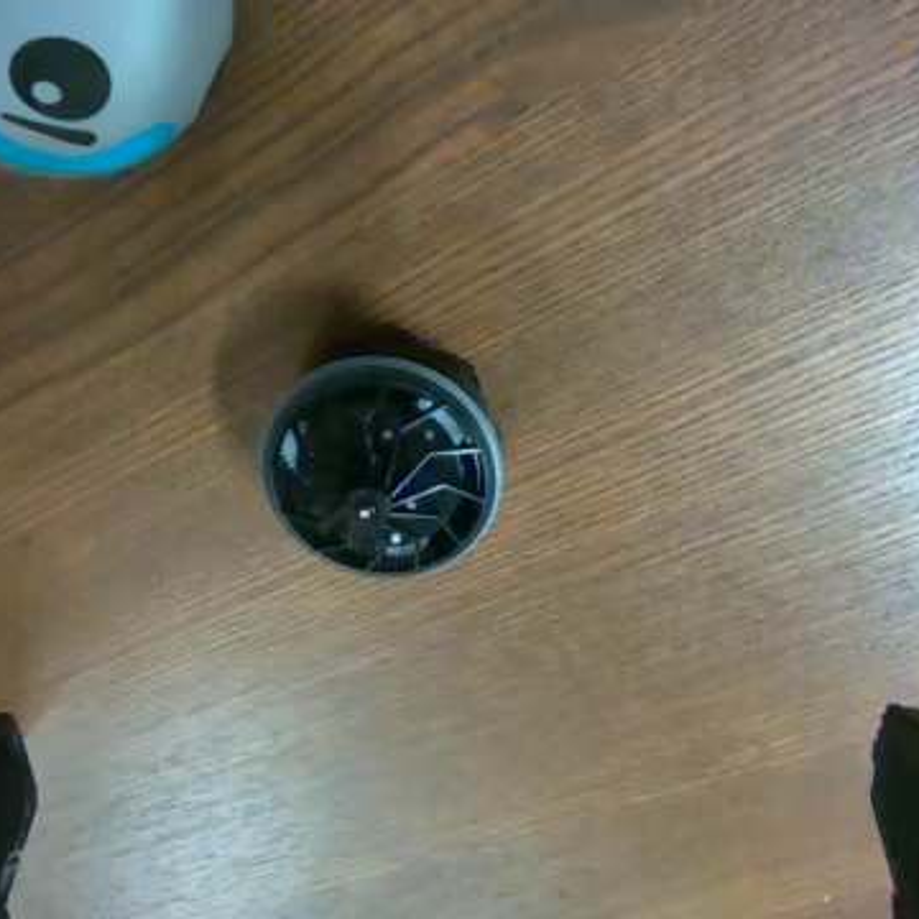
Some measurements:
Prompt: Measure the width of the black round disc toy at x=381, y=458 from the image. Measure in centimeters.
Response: Approximately 5.1 cm.

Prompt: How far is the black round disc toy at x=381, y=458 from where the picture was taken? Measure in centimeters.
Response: Approximately 17.3 cm.

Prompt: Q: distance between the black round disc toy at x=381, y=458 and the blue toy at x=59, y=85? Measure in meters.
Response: Approximately 0.088 m.

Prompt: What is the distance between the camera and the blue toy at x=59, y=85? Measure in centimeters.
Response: Approximately 12.2 cm.

